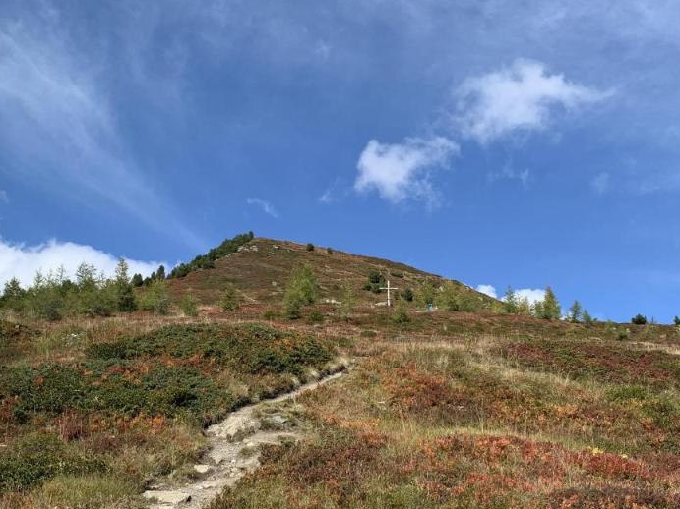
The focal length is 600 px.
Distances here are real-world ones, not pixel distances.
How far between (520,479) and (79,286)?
56.3 metres

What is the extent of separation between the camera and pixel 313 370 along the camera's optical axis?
1153 inches

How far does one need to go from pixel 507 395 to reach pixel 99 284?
161 ft

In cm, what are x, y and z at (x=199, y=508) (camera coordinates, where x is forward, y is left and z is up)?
(1347, 332, -603)

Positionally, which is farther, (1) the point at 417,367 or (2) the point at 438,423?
(1) the point at 417,367

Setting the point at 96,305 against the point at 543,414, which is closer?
the point at 543,414

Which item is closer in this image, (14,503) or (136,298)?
(14,503)

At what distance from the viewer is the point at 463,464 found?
1596 centimetres

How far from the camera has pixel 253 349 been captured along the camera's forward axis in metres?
29.5

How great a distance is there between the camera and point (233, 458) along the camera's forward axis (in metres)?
17.7

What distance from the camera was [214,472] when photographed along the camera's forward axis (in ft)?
54.7

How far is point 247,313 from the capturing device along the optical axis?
58398 mm

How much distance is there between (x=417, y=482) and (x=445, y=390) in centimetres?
1229

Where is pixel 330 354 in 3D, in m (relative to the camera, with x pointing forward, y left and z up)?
(32.53, 0.57, -5.61)

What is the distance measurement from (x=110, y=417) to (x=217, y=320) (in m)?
25.9

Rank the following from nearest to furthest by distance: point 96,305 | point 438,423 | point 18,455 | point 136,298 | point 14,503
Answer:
1. point 14,503
2. point 18,455
3. point 438,423
4. point 96,305
5. point 136,298

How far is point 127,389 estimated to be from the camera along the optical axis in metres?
21.9

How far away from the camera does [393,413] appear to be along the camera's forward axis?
23310mm

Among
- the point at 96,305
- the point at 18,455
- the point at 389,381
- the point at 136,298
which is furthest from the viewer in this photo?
the point at 136,298

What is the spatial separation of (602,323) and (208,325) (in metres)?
51.1

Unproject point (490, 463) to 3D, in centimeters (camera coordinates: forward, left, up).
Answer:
(1624, -414, -583)

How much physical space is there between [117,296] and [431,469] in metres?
46.4

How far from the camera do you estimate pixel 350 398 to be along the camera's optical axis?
81.6 ft
